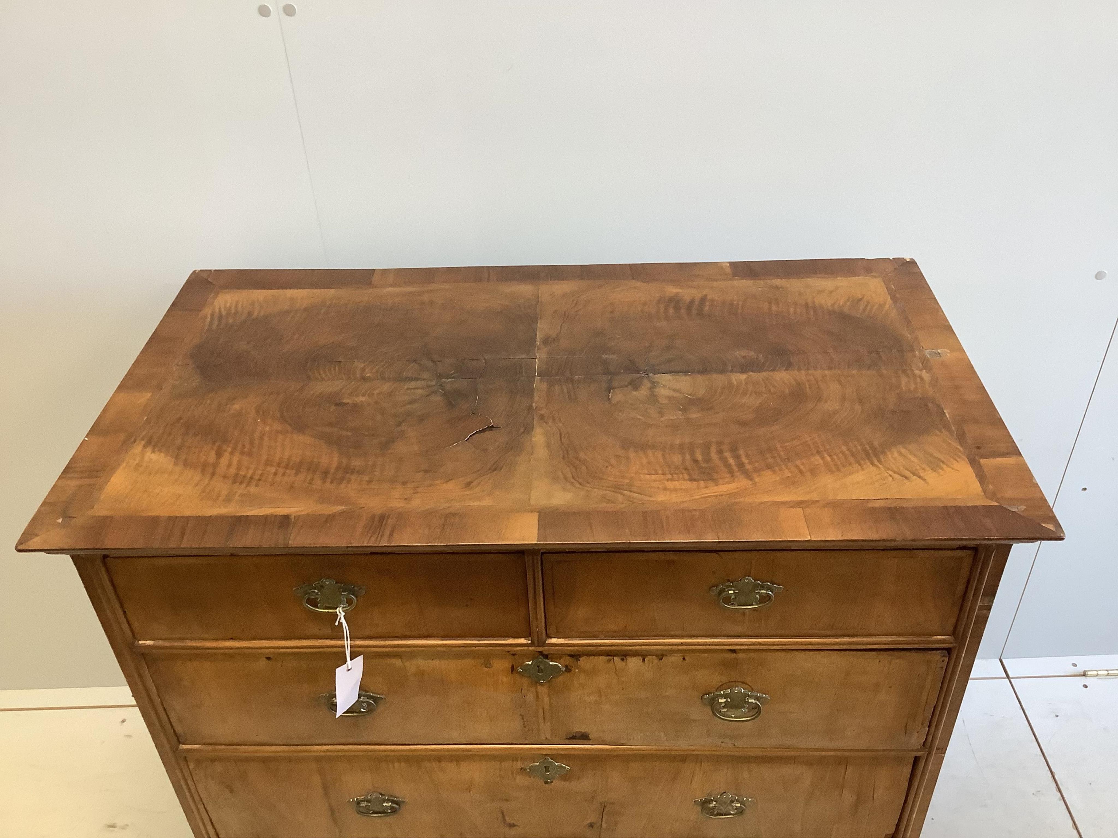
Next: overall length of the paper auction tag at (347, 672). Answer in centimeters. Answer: 10.4 cm.
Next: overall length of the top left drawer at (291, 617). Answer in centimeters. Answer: 40.6 cm.
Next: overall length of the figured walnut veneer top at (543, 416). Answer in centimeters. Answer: 93.4 cm.
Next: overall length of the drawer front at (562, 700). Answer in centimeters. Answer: 82.1 cm.
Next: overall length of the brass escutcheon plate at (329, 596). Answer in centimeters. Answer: 6.8 cm.
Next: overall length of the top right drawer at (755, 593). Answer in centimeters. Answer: 41.2 cm.
